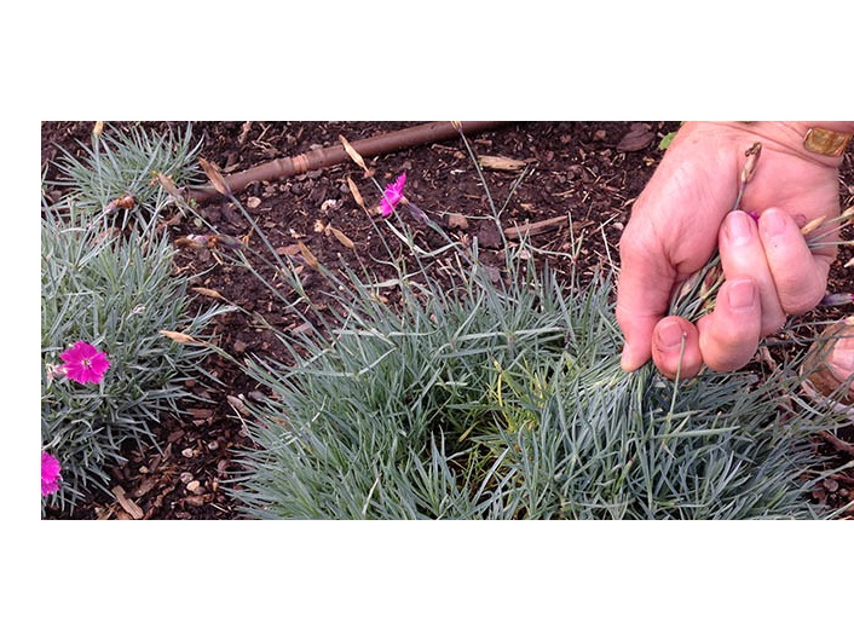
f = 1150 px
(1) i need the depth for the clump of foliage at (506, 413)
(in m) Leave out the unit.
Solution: 0.581
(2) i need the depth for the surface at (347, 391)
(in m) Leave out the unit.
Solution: 0.596
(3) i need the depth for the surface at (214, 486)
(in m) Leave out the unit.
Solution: 0.623
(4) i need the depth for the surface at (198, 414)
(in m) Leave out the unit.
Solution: 0.642
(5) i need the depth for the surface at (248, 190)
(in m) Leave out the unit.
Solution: 0.667
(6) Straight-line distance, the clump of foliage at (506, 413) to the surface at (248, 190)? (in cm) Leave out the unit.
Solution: 21.1
